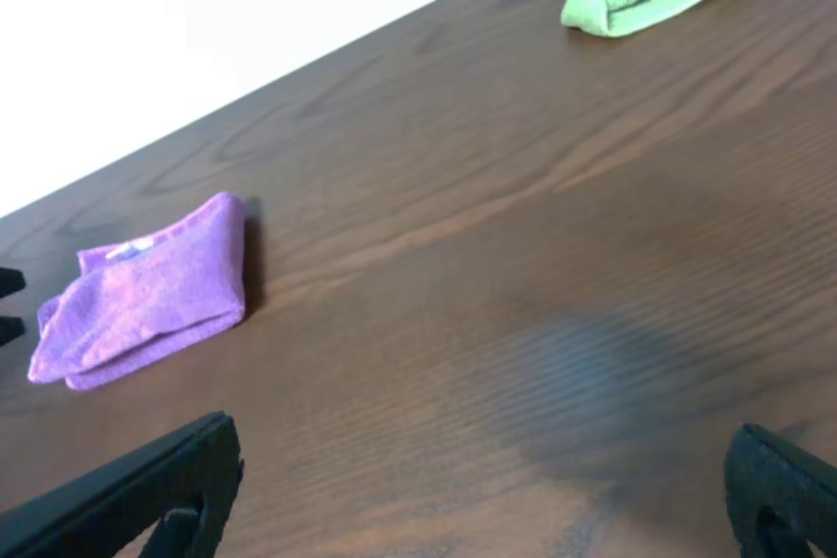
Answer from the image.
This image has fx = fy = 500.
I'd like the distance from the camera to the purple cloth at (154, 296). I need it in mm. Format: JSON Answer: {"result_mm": 350}
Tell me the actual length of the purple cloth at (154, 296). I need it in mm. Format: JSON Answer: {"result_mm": 152}
